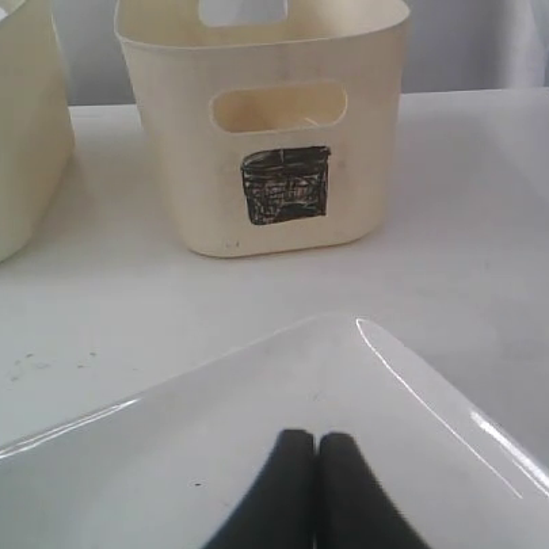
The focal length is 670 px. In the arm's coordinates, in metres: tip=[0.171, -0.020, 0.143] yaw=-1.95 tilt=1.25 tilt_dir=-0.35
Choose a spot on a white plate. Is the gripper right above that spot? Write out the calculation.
White plate: at (88, 514)
Spot straight below the gripper: below the picture
Gap right in the picture ≈ -0.114 m
Gap up in the picture ≈ 0.106 m
Picture right, in the arm's axes = (cos(yaw), sin(yaw)) = (cos(-1.95), sin(-1.95)) = (-0.370, -0.929)
Picture up, in the arm's axes = (-sin(yaw), cos(yaw)) = (0.929, -0.370)
Move = gap right * picture right + gap up * picture up = -0.114 * (-0.370, -0.929) + 0.106 * (0.929, -0.370) = (0.141, 0.067) m
Target = tip + move = (0.171, -0.020) + (0.141, 0.067) = (0.312, 0.047) m
Distance to move = sqrt(0.141^2 + 0.067^2) = 0.156 m
Lined up (within 0.02 m)? 0.156 >= 0.02, so no
